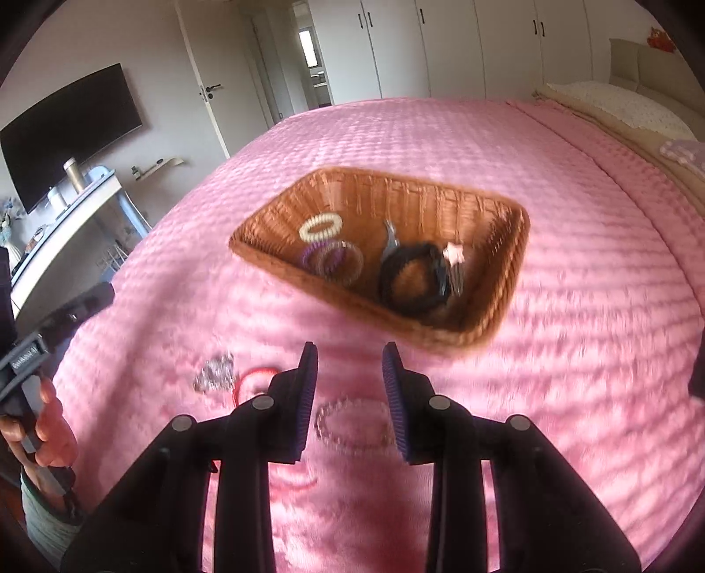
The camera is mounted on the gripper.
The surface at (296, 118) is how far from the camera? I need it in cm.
107.7 cm
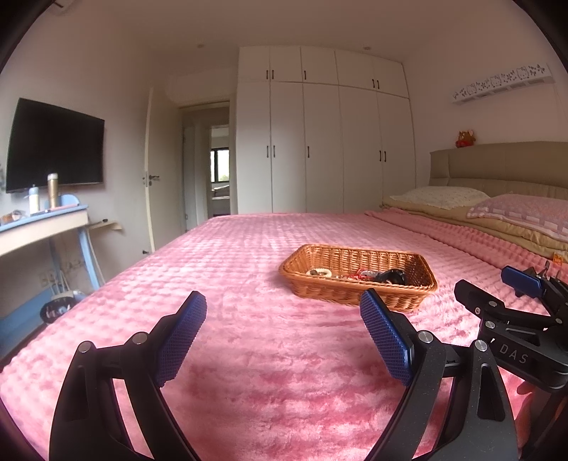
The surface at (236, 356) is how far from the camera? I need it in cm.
24.1 cm
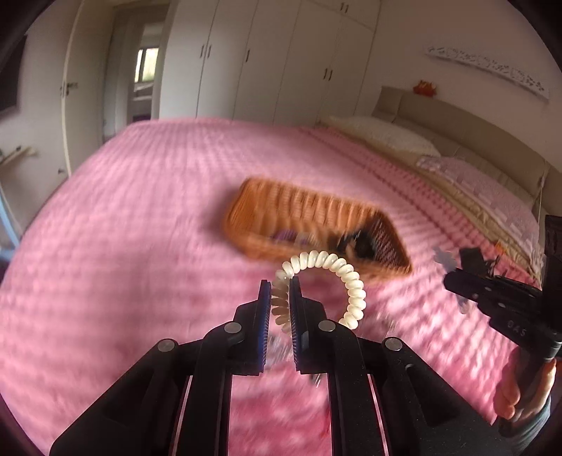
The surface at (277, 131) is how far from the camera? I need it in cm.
114.0 cm
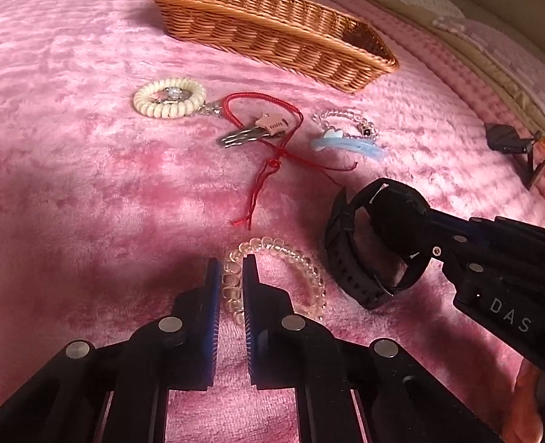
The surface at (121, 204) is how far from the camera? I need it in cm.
13.8 cm
